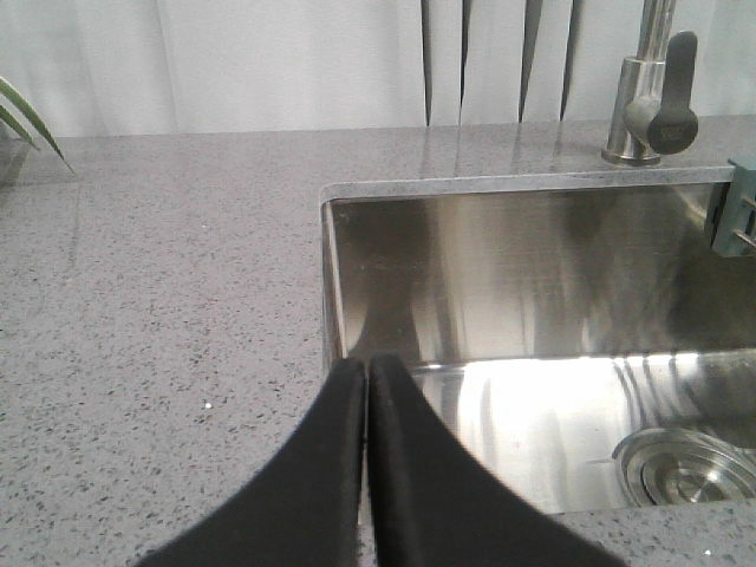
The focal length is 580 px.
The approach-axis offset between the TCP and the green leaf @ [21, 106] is 36.8 cm.
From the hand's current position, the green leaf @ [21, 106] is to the left.
